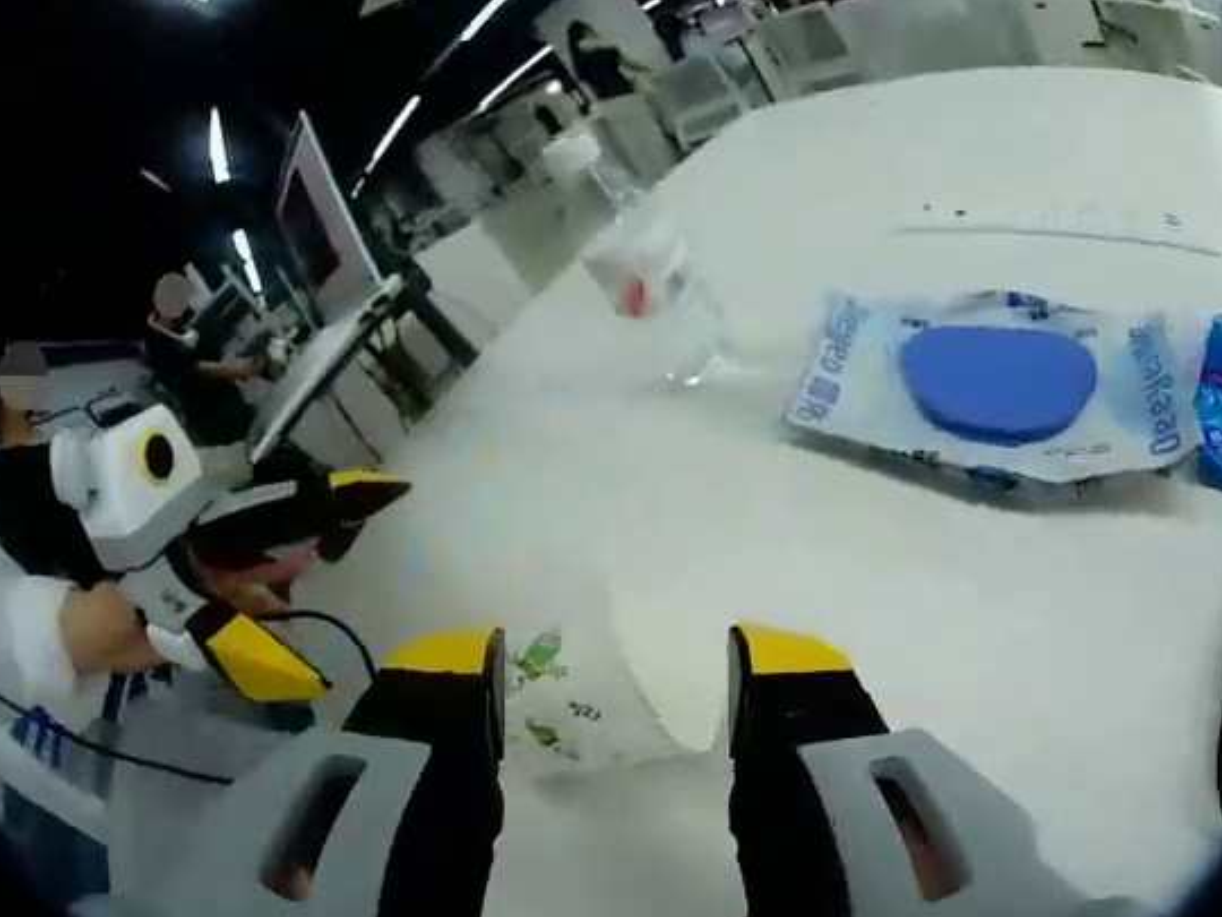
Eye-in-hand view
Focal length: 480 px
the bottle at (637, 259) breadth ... 5.6 centimetres.
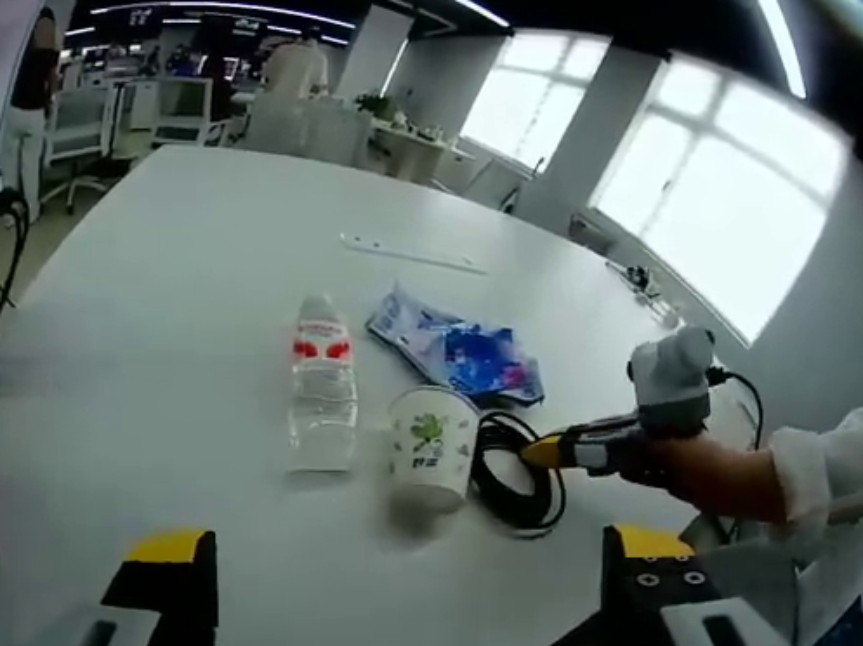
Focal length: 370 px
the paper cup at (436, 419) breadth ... 5.6 centimetres.
